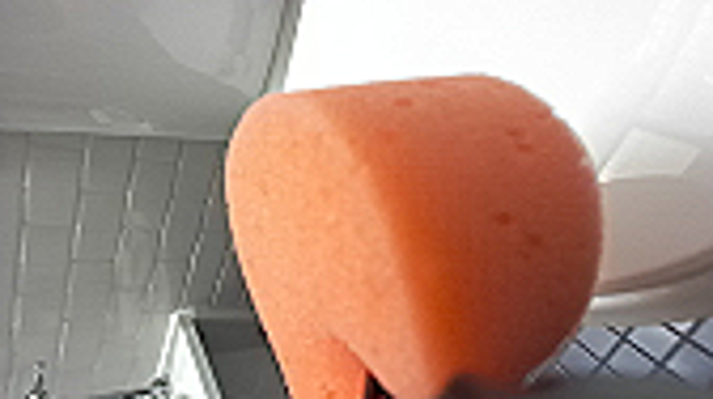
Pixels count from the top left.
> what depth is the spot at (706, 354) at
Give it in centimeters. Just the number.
46.8
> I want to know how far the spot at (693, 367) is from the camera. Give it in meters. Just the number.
0.476
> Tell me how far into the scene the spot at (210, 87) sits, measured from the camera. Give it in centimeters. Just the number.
57.9
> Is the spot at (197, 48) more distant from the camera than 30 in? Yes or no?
no
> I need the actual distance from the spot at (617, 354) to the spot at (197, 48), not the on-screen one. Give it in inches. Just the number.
30.1
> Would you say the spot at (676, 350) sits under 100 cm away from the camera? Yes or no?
yes
